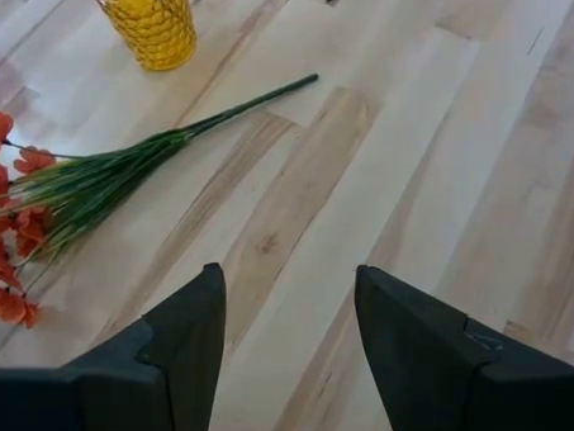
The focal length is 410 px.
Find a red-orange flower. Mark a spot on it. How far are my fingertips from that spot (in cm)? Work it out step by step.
Where the fingertips would meet: pixel (292, 282), depth ≈ 11.0 cm
Red-orange flower: pixel (38, 157), depth ≈ 33.2 cm
Forward = object depth − fingertip depth = 33.2 − 11.0 = 22.2 cm
Right of the fingertips ≈ -18.6 cm
Down from the fingertips ≈ -6.2 cm
Distance = √(forward² + right² + down²) = √(22.2² + (-18.6)² + (-6.2)²) = 29.6 cm
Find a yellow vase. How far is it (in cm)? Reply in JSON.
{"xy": [145, 3], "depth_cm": 31.7}
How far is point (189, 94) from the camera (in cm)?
35.6
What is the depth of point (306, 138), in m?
0.322
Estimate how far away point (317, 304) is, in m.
0.268
